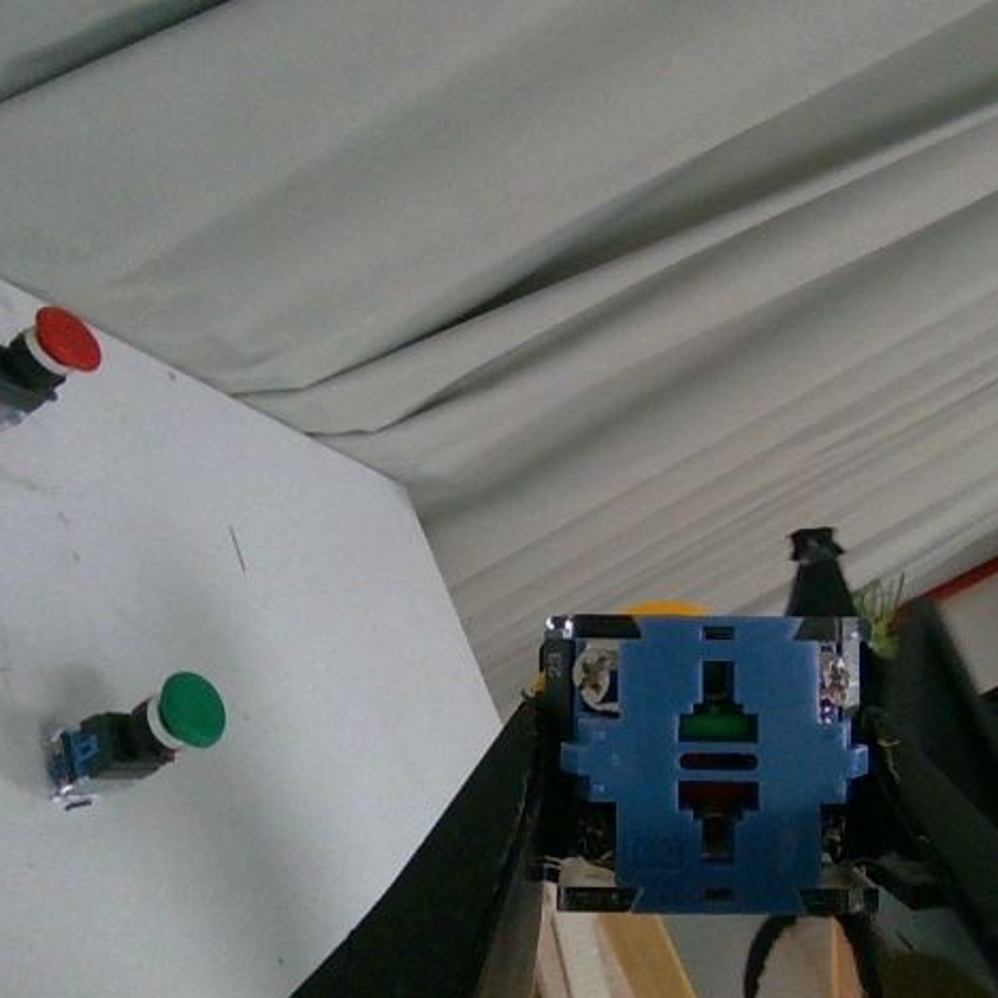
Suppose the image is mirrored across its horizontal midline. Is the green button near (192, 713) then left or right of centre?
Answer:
left
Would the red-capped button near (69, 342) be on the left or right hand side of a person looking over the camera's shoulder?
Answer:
left
